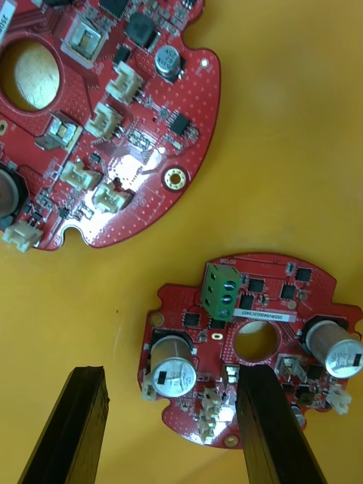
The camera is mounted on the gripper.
Side to side, the width of the silver cylinder at (173, 368) is about 15 mm.
